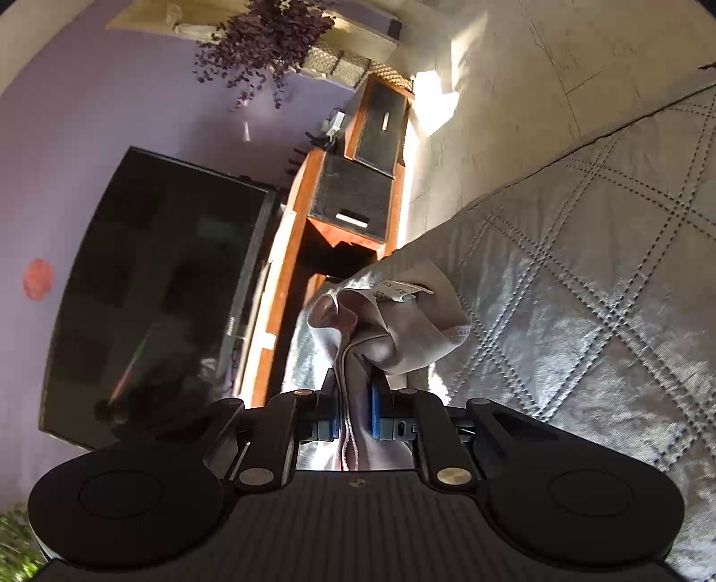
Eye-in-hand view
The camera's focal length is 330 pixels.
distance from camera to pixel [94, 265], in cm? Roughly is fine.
84 cm
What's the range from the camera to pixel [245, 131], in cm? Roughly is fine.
144 cm
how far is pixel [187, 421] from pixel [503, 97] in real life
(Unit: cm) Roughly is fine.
108 cm
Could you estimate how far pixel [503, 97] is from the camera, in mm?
798 mm
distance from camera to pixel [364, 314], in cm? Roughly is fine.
14 cm
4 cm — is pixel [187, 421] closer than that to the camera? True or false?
false
